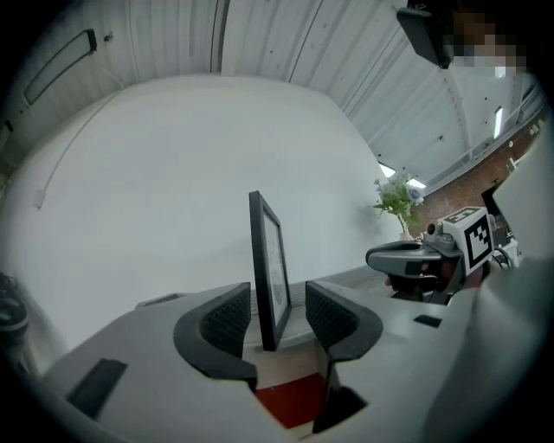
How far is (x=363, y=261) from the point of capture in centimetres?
34.9

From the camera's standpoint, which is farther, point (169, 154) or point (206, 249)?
point (169, 154)

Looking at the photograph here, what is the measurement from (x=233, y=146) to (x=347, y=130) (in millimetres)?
710

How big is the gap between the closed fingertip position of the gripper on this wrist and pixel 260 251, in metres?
0.043

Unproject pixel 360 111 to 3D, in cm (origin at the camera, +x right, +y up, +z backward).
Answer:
(92.8, 123.0, -104.9)

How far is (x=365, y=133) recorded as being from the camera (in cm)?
134.3

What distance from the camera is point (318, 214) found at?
0.360 meters

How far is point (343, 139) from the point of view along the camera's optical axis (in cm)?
57.1

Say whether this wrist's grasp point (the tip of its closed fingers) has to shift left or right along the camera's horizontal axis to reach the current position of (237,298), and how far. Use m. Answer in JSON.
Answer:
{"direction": "left", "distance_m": 0.040}

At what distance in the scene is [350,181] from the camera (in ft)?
1.494

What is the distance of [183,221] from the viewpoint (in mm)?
254

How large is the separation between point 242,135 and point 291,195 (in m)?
0.272

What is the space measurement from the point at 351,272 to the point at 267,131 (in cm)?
54.7

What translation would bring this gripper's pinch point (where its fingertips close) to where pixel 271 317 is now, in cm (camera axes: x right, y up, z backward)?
(-1.4, -4.1, -0.2)

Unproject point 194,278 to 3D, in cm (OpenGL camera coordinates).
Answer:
(-16.7, -11.5, -22.6)

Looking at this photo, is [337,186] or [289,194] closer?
[289,194]

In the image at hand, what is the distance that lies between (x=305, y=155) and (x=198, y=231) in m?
0.415

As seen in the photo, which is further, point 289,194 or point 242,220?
point 289,194

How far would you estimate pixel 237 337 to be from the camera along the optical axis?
0.277 feet

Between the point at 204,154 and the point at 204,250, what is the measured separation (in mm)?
271

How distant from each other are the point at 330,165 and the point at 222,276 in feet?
1.621

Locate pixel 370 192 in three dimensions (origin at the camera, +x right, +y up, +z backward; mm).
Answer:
(388, 120, -473)

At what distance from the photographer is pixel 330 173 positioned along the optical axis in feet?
1.427

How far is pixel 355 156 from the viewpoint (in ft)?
1.785

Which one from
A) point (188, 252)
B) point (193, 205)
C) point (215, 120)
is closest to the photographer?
point (188, 252)

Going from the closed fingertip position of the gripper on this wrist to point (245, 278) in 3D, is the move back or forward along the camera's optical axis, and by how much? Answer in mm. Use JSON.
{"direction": "forward", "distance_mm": 145}

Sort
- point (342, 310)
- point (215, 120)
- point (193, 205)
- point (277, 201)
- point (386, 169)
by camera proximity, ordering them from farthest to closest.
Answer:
1. point (386, 169)
2. point (215, 120)
3. point (277, 201)
4. point (193, 205)
5. point (342, 310)
